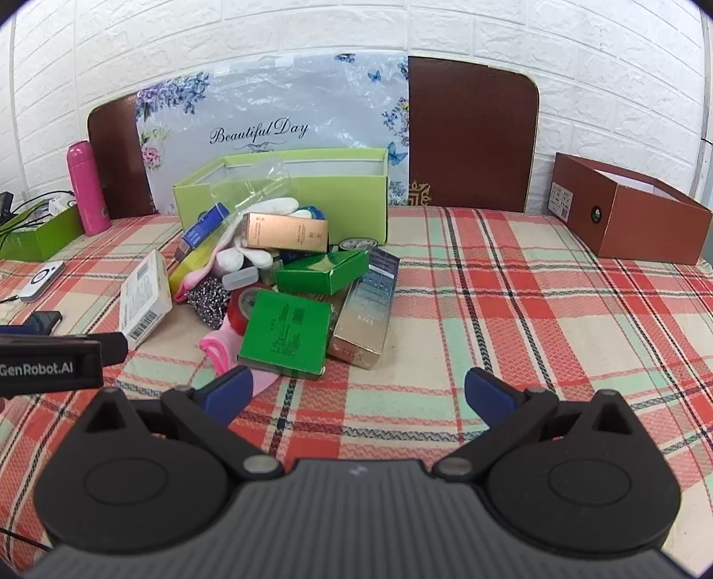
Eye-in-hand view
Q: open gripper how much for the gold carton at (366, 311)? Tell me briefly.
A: Best guess: 3.9 cm.
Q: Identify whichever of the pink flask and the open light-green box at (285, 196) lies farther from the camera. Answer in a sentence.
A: The pink flask, it's more distant.
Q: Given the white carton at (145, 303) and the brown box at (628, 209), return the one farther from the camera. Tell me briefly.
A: Farther: the brown box
